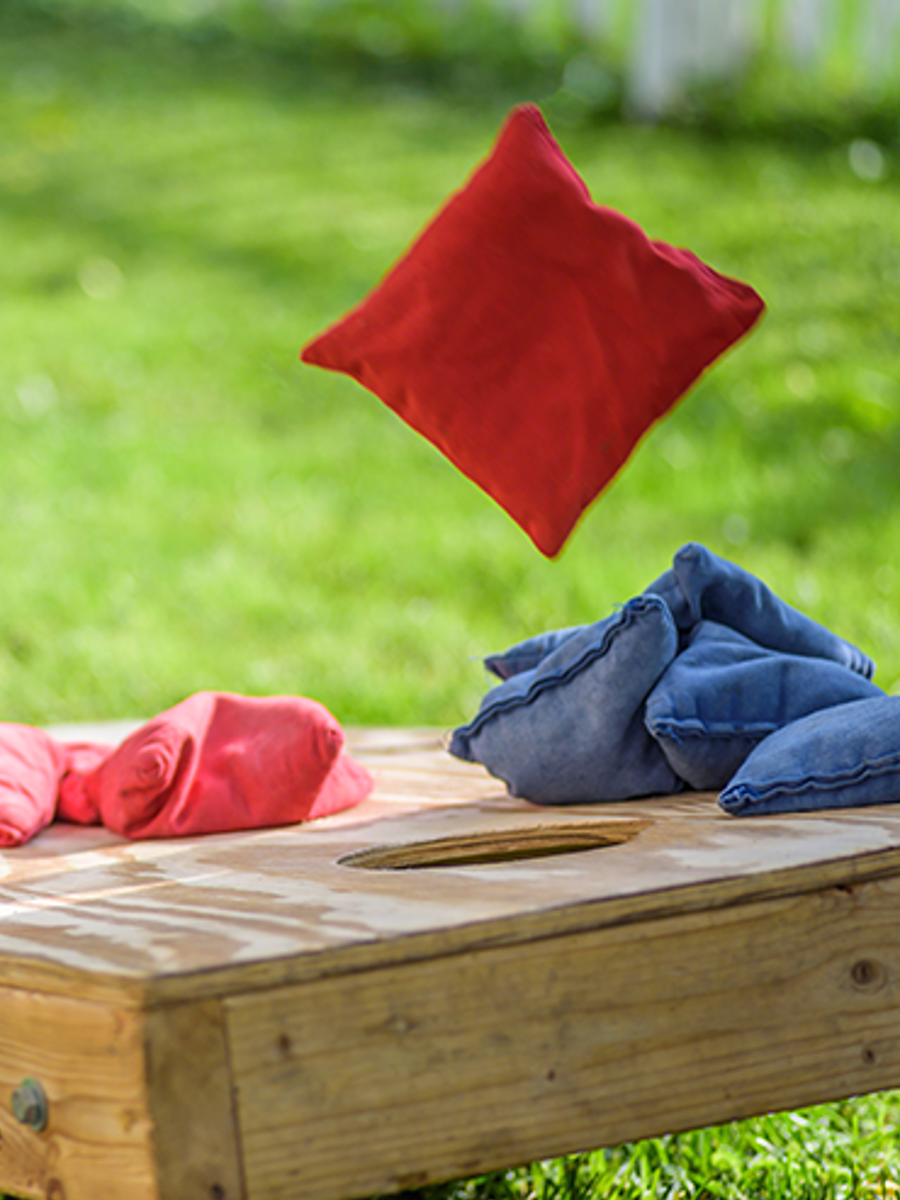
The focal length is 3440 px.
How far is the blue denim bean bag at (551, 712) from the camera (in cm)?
428.5
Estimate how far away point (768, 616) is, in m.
4.469
